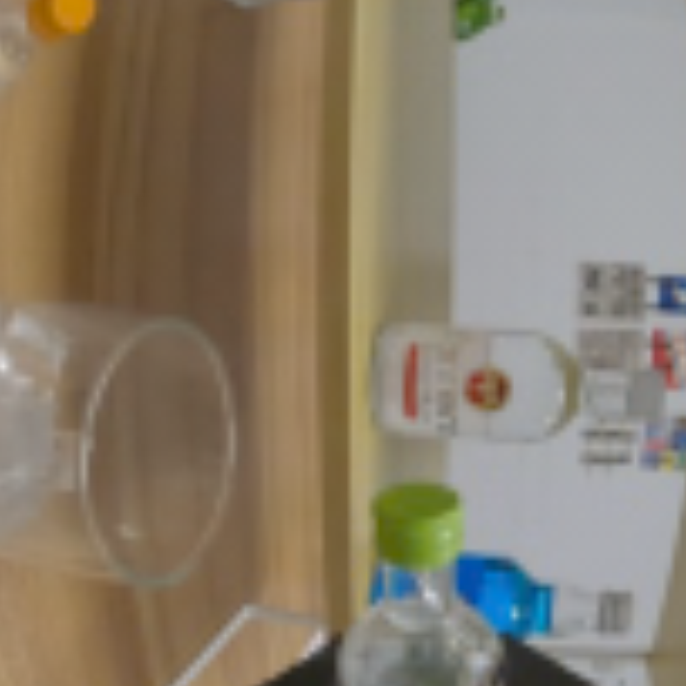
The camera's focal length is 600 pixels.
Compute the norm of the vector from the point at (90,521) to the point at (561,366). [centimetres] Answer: 14.4
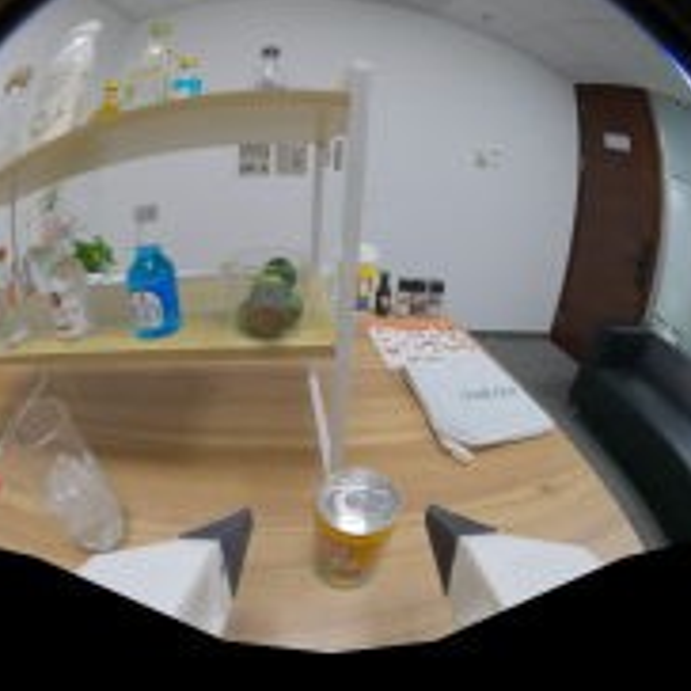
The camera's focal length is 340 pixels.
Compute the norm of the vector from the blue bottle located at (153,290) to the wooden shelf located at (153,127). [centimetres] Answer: 12.1
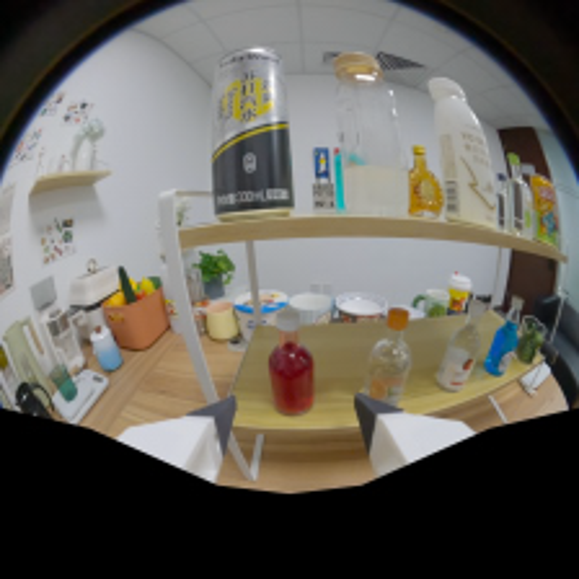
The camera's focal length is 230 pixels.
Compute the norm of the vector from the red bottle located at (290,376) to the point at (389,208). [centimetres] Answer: 13.9
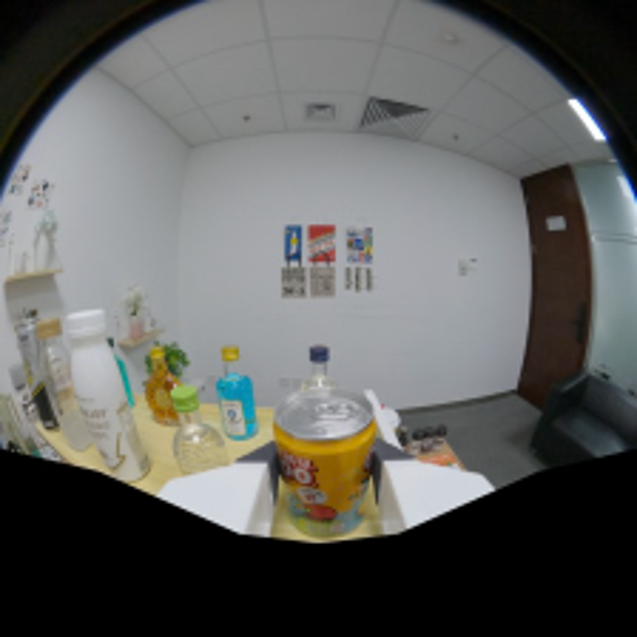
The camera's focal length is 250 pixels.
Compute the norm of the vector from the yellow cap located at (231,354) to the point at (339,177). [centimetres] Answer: 196.8
